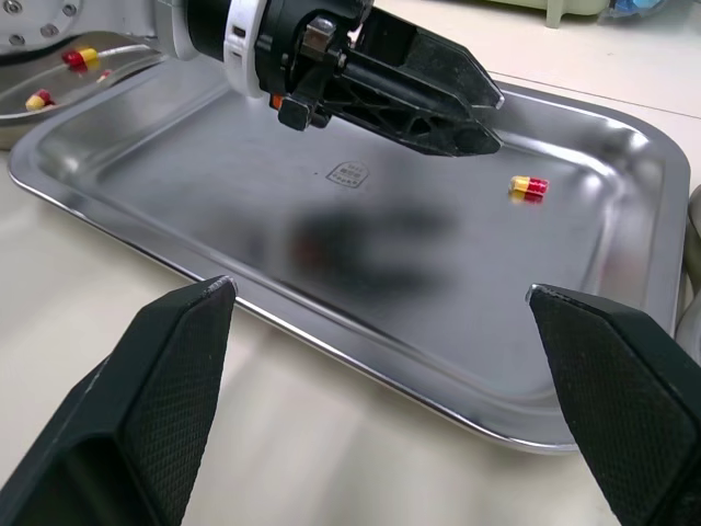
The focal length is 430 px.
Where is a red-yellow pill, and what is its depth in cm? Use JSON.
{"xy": [529, 185], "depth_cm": 22.5}
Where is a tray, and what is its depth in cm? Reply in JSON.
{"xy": [398, 258], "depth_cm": 19.6}
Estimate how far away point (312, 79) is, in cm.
16.4
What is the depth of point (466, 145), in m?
0.170
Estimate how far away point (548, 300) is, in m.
0.092
